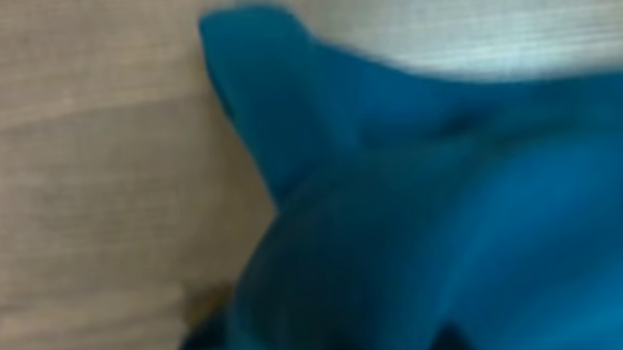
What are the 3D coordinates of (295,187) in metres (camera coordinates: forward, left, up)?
(0.271, 0.006, -0.005)

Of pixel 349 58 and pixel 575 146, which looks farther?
pixel 349 58

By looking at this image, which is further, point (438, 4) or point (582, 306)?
point (438, 4)

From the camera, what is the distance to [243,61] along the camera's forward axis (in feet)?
0.925

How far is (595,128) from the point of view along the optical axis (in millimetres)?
264

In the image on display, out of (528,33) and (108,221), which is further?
(108,221)

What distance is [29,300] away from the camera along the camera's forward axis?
0.993ft

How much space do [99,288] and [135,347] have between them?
0.033 metres

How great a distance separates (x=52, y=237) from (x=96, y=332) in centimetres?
4.9

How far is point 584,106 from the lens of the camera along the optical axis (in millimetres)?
270

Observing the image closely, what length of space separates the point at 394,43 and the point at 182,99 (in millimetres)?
105

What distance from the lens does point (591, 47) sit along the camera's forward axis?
10.72 inches

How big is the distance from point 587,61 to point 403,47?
0.094 meters

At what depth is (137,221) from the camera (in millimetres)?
296

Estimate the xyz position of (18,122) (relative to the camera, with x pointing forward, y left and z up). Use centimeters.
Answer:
(29.9, 13.6, 2.5)

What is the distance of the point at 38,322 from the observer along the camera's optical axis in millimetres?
303

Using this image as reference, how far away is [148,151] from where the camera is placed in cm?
29.4

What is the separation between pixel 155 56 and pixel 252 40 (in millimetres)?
48

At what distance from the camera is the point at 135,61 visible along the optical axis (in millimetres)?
293

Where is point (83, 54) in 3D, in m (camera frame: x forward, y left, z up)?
(0.294, 0.106, 0.058)

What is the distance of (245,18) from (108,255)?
13.0cm
